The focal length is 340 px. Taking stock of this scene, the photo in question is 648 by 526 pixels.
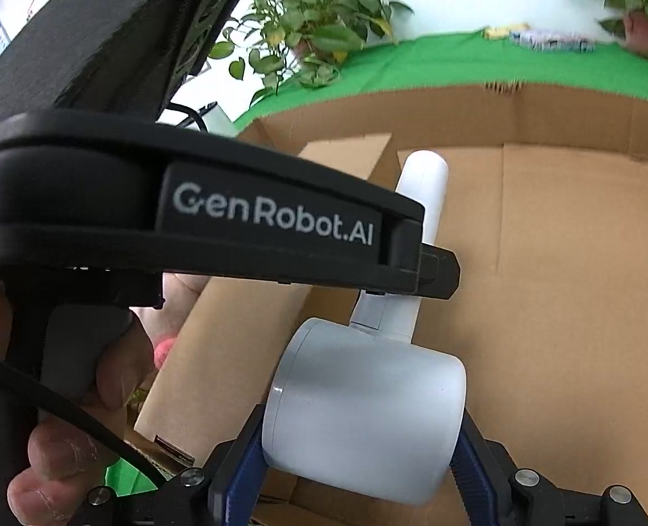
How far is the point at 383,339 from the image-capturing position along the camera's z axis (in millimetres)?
117

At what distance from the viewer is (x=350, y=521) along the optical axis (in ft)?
0.497

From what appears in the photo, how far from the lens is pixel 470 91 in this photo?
0.919ft

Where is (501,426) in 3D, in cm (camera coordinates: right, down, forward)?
(10.0, 9.0, 15.7)

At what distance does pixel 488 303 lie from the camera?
0.699 ft

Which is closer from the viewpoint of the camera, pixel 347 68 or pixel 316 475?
pixel 316 475

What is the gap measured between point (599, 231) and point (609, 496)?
23.9 cm

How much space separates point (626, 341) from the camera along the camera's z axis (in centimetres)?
15.1

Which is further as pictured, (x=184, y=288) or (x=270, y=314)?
(x=184, y=288)

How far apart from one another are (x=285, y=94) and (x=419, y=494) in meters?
0.883

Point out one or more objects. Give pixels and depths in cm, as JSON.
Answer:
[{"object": "handle", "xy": [422, 186], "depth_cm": 15.8}]

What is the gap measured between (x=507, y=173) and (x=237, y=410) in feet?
0.996

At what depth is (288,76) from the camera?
843 millimetres

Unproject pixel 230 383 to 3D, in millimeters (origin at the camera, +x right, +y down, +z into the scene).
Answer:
(-48, 59, 159)

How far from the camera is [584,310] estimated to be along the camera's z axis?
0.178 m

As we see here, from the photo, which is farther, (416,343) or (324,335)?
(416,343)

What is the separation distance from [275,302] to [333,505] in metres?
0.123

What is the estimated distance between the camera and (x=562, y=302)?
189 mm
